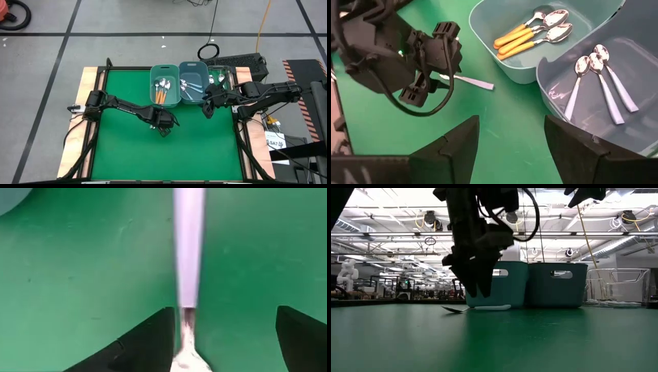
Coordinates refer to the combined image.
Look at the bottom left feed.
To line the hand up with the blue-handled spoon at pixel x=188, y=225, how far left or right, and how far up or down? 1.6 centimeters to the left / 3.5 centimeters up
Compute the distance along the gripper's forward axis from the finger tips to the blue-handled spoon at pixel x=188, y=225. 3.0 centimeters
